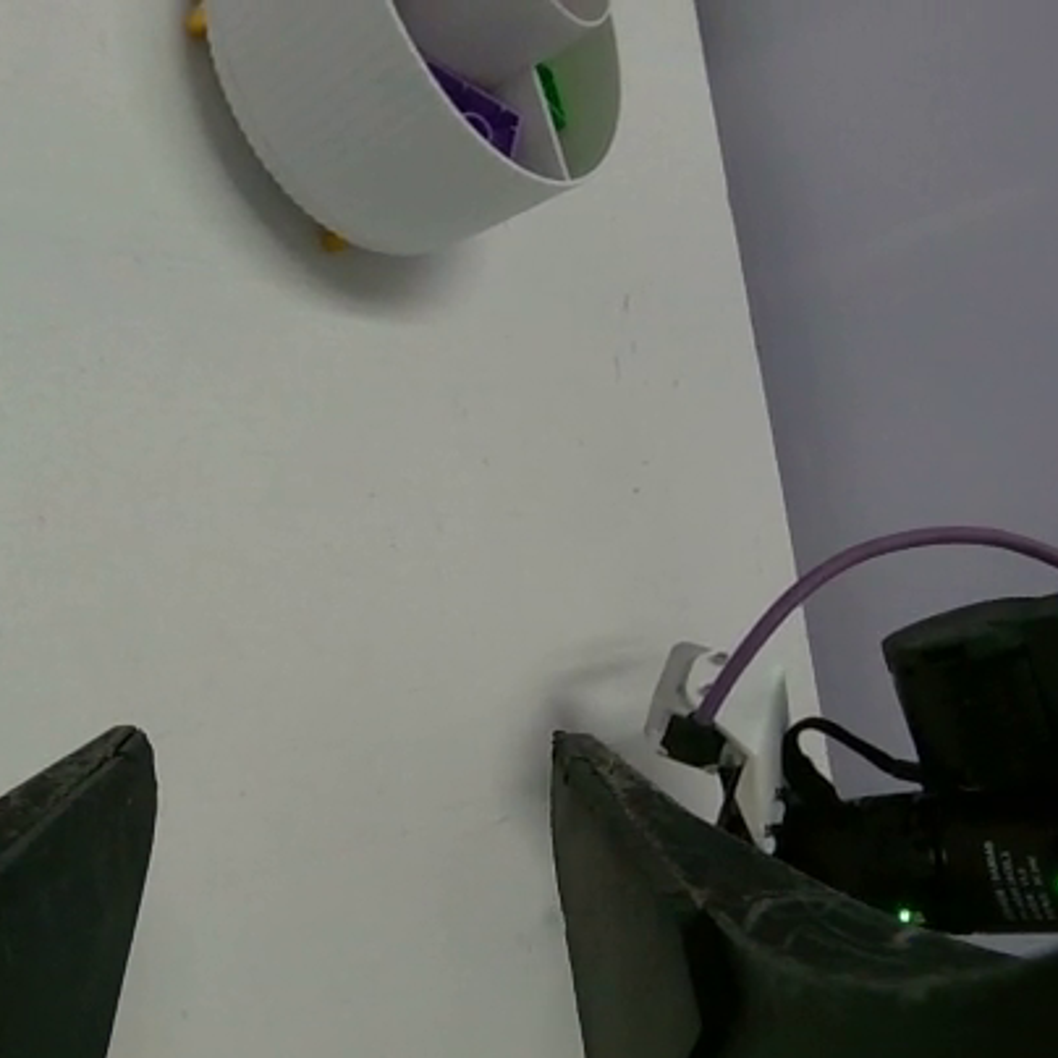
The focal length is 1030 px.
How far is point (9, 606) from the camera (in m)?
0.30
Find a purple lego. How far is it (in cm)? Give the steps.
Location: (501, 137)
Opposite edges: (429, 65), (517, 140)
Apparent size = √((517 - 429)² + (140 - 65)²) = 116 px
True size ≈ 4.0 cm
Distance from the camera = focal length × true size / apparent size = 1030 × 4.0 / 116 = 35.5 cm
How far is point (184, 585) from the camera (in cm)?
34.0
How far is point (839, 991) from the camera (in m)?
0.05
